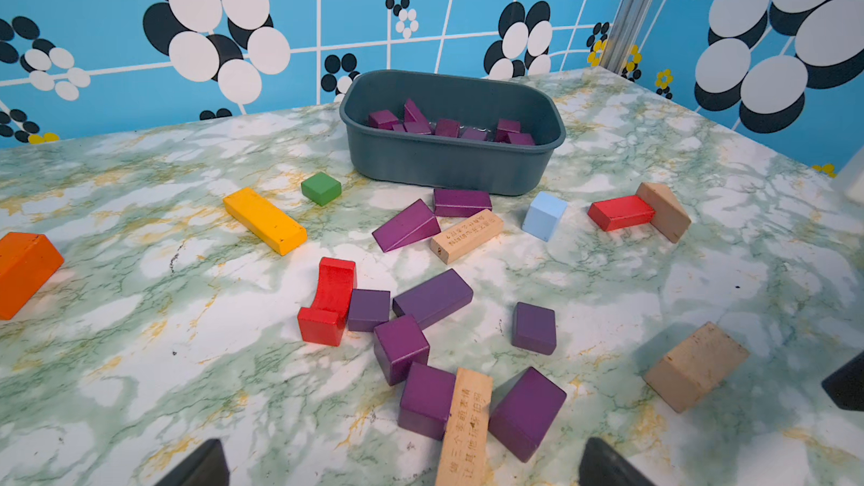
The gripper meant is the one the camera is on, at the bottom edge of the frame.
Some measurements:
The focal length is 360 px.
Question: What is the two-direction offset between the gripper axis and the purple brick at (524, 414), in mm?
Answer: 79 millimeters to the right / 97 millimeters down

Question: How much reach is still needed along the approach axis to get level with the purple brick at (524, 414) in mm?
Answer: around 95 millimeters

